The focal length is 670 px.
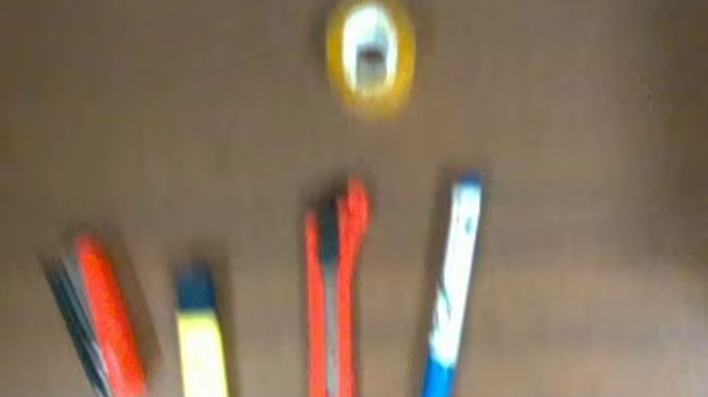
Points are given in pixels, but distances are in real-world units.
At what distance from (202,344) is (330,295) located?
8.7 centimetres

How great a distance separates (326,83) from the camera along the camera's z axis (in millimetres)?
417

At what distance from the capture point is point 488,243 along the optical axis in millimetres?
399

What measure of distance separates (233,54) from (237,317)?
168mm

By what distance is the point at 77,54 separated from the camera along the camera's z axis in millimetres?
440

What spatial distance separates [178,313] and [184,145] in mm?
110

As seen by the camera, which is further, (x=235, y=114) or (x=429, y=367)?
(x=235, y=114)

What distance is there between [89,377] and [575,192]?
1.051 feet

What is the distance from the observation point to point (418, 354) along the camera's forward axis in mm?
401

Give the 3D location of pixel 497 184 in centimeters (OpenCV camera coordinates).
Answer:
(8.0, -0.8, 40.1)

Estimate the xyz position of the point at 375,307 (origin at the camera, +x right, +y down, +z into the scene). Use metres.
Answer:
(0.012, 0.066, 0.405)

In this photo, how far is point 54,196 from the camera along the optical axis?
0.437 m

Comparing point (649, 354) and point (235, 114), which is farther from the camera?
point (235, 114)

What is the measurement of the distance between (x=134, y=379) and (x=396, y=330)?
0.169 metres

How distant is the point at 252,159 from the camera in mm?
420

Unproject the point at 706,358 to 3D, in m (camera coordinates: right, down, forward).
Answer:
(0.188, 0.087, 0.382)

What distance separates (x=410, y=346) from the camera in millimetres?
401

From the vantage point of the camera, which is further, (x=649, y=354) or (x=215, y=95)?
(x=215, y=95)

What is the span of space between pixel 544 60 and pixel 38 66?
32.9 cm

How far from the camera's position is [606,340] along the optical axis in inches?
15.30

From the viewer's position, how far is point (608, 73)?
0.397 metres
